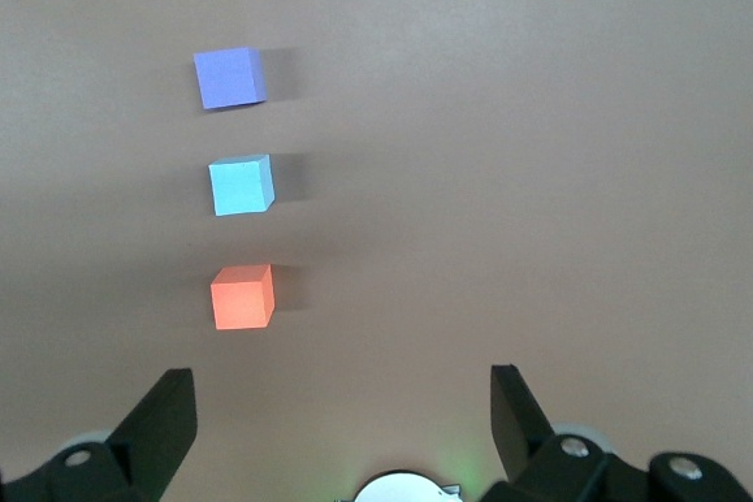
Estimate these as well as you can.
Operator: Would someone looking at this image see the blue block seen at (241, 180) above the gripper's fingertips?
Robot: Yes.
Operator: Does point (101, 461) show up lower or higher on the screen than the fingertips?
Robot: In the camera image, point (101, 461) appears lower than the fingertips.
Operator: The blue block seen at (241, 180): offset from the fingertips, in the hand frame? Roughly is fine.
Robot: The TCP reaches the blue block seen at (241, 180) after a tool-frame translation of 14 cm to the left, 3 cm up and 41 cm forward.
